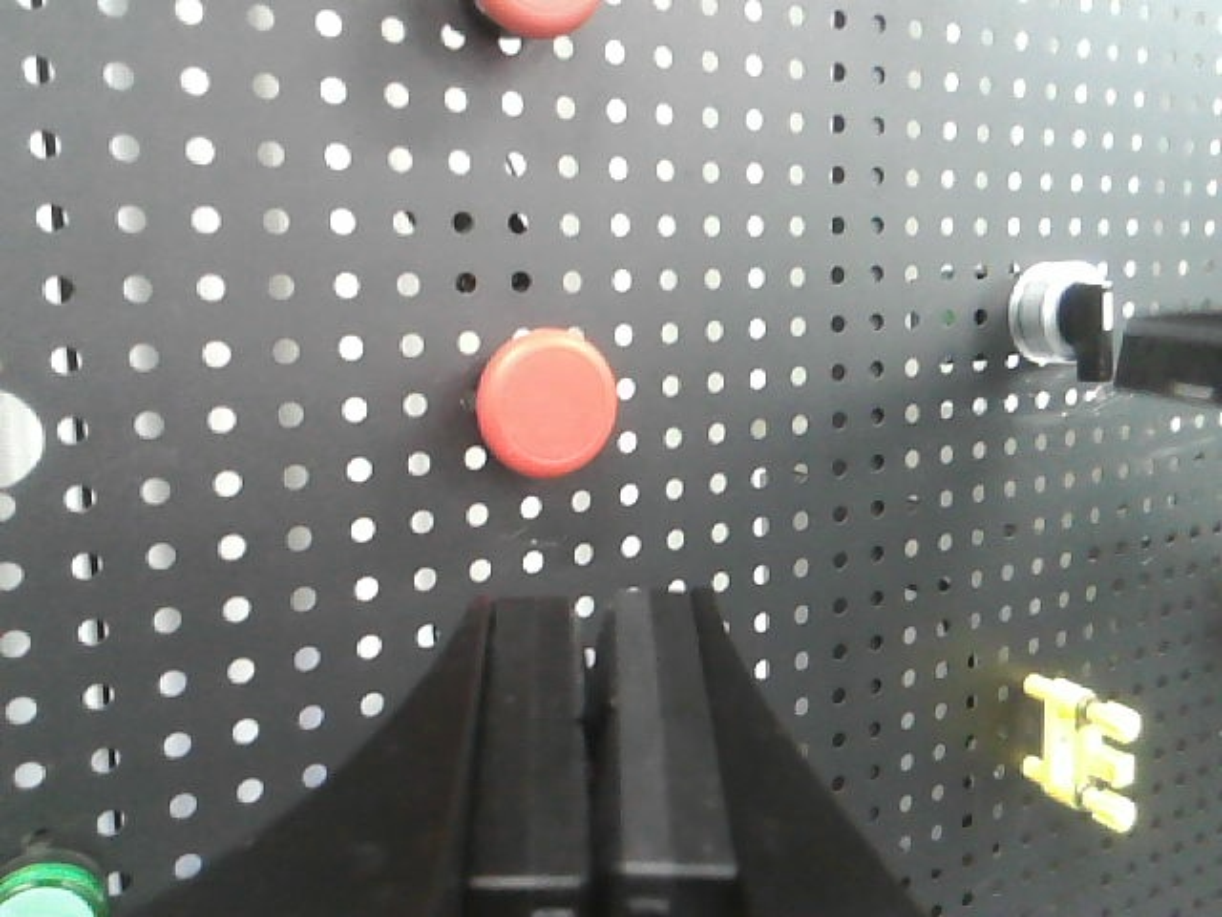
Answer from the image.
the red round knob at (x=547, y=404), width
About 1.5 inches.

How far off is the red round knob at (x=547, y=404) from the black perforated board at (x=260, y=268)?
About 3.1 inches.

